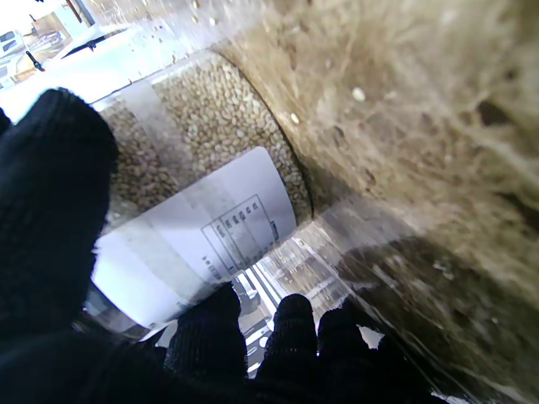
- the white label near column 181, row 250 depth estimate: 0.10 m
